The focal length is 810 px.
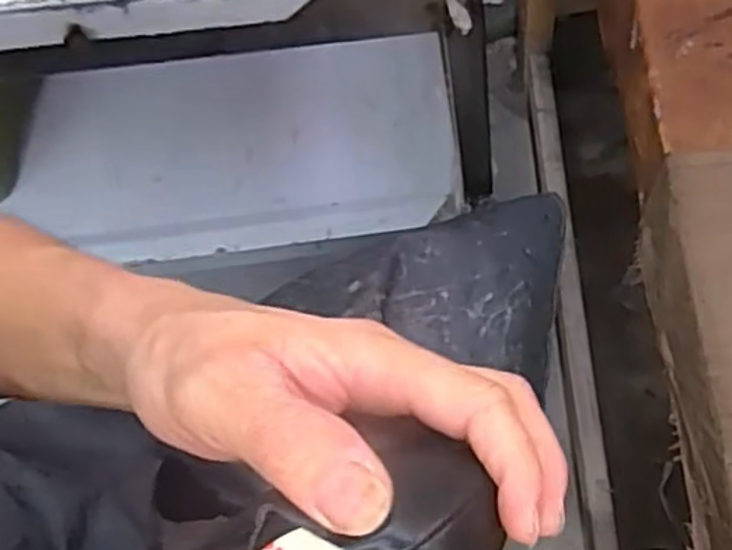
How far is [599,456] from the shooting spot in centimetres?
91.0

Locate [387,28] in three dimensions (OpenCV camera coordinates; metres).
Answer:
(0.018, -0.141, 0.515)

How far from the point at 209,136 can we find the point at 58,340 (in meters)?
0.53

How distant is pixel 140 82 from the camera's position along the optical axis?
792mm

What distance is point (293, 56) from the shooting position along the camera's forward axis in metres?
0.75

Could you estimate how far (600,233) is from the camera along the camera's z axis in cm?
117.6

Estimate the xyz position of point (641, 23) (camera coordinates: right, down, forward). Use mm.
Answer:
(163, -147, 484)

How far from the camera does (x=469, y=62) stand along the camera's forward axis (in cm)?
65.0

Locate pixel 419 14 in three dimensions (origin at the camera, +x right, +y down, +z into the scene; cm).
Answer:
(3.6, -14.6, 50.1)

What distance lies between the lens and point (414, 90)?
0.75 metres

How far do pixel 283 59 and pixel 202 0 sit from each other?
27.1cm

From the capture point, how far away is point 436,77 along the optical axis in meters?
0.73

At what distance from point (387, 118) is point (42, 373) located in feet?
1.66

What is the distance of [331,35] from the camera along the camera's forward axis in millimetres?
520

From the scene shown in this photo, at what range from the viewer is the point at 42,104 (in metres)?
0.81
